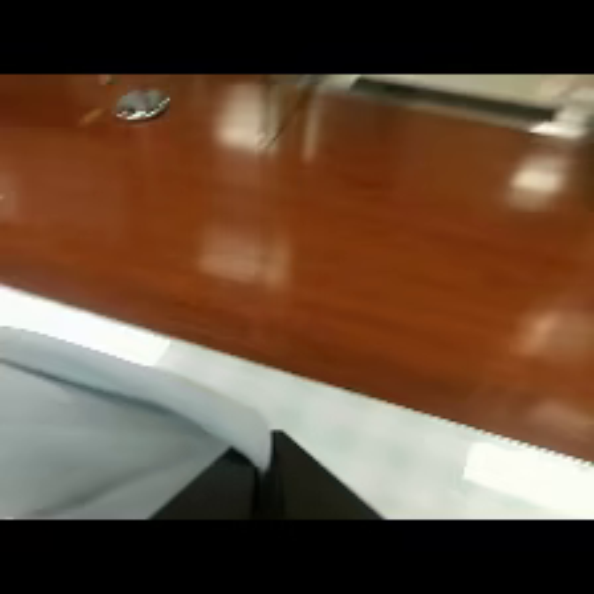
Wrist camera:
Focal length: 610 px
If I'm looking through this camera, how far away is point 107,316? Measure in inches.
36.1in

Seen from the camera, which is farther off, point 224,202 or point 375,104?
point 375,104

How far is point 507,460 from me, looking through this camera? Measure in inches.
27.0in

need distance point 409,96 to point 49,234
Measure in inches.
32.0in

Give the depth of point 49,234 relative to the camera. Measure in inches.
41.1in

